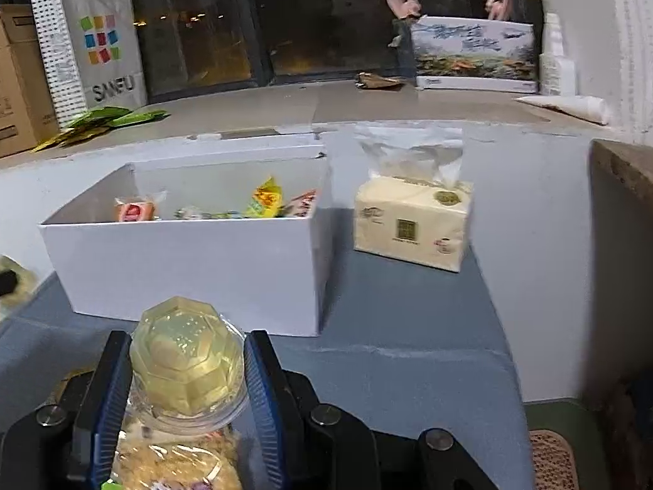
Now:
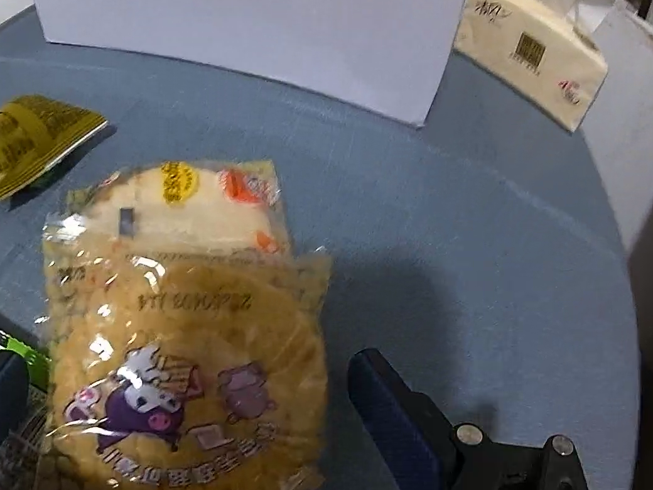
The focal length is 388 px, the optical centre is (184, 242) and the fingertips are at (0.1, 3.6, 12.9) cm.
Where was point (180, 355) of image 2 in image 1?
[173, 480]
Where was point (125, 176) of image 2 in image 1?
[140, 409]
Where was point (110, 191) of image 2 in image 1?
[136, 418]
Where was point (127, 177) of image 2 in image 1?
[142, 410]
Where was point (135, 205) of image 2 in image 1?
[147, 424]
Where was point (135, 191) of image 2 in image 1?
[146, 417]
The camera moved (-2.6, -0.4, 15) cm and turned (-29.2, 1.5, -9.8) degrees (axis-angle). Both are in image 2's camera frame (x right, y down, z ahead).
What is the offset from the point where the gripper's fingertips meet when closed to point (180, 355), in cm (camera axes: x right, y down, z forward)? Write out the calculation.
Match in image 1: (173, 480)
Lens distortion: too large to triangulate
Depth by eye ≈ 9.2 cm
Right of the camera = (x − centre x) × depth / focal length = (180 − 184) × 9.2 / 388 = -0.1 cm
Down from the camera = (y − centre y) × depth / focal length = (355 − 242) × 9.2 / 388 = 2.7 cm
From the fingertips = (right, down, depth) − fingertips = (-0.1, 2.7, 9.2) − (0.1, 3.6, 12.9) = (-0.2, -0.9, -3.7) cm
Is that point where the fingertips would close? no
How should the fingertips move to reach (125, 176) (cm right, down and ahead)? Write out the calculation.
Match in image 1: (140, 409)
Lens distortion: too large to triangulate
Depth by eye ≈ 15.0 cm
Right of the camera = (x − centre x) × depth / focal length = (125 − 184) × 15.0 / 388 = -2.3 cm
Down from the camera = (y − centre y) × depth / focal length = (176 − 242) × 15.0 / 388 = -2.6 cm
From the fingertips = (right, down, depth) − fingertips = (-2.3, -2.6, 15.0) − (0.1, 3.6, 12.9) = (-2.4, -6.2, 2.1) cm
Is that point where the fingertips would close? no
